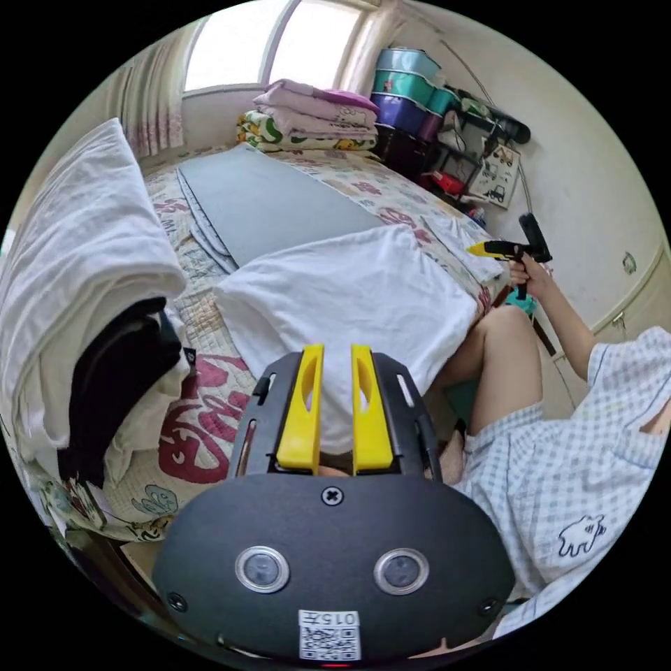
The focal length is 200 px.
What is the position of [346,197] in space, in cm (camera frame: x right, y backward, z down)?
(3.4, -60.3, -52.6)

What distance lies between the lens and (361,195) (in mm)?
677

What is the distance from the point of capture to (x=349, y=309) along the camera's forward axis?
35.5cm

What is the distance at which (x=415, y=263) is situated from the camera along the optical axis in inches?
18.28

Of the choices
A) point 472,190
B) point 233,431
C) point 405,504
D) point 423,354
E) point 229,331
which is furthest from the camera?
point 472,190

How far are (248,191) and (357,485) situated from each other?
77.1cm

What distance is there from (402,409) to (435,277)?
48.4cm

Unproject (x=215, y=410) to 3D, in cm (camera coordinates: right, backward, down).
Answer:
(-16.8, -23.1, 9.5)

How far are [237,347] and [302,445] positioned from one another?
0.268 meters

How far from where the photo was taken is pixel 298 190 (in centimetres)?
56.0

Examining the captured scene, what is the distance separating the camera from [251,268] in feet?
1.133

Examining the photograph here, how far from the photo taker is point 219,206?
435 mm

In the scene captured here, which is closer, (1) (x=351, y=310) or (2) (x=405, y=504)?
(2) (x=405, y=504)

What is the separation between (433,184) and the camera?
149.4cm

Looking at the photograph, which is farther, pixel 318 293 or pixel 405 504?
pixel 318 293

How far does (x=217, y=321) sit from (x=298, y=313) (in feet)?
0.479

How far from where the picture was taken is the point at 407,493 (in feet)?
0.145

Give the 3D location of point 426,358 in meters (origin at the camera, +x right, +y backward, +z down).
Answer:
(0.163, -0.337, 0.031)

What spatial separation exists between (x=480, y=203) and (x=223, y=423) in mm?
2569

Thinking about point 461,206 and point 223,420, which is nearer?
point 223,420

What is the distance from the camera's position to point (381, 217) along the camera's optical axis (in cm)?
60.9

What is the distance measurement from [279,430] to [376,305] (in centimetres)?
33.7

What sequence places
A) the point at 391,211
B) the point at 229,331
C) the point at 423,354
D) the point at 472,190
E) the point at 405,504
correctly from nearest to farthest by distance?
the point at 405,504 → the point at 229,331 → the point at 423,354 → the point at 391,211 → the point at 472,190
